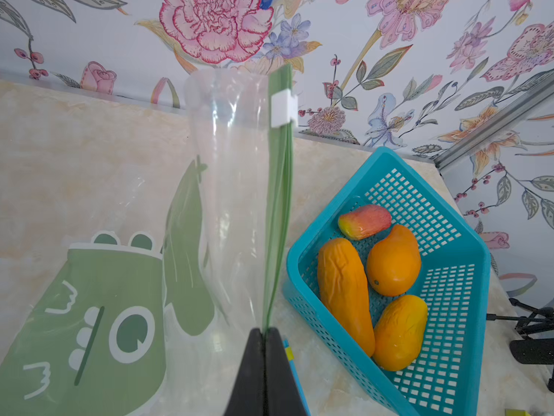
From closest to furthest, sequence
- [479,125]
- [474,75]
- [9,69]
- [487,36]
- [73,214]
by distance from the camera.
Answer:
[73,214] < [9,69] < [487,36] < [474,75] < [479,125]

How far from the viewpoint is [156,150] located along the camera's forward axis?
1.264ft

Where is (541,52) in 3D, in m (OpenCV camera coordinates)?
(0.552, -0.304, 0.540)

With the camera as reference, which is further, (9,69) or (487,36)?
(487,36)

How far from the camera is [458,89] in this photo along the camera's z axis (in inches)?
22.94

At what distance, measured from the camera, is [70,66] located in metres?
0.36

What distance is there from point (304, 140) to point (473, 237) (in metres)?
0.36

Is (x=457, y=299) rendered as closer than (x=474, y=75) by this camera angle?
Yes

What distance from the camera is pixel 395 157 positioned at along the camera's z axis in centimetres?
47.8

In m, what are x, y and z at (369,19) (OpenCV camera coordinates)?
(0.148, -0.286, 0.404)

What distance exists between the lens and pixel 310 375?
0.34 meters

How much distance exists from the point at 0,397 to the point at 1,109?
0.33 meters

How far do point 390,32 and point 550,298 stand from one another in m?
0.67

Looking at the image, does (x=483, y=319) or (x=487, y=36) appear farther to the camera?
(x=487, y=36)

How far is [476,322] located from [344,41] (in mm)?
450

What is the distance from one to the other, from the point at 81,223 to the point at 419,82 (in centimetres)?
65.5

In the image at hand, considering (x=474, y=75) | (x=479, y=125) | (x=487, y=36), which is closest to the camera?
(x=487, y=36)

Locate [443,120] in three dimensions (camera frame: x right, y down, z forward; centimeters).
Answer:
(43.4, -21.5, 67.0)

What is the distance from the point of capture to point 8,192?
276 mm

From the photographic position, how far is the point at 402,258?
0.42 m

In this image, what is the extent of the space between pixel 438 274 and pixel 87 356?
0.54 m

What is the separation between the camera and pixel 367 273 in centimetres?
43.4

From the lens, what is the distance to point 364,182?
1.690 feet
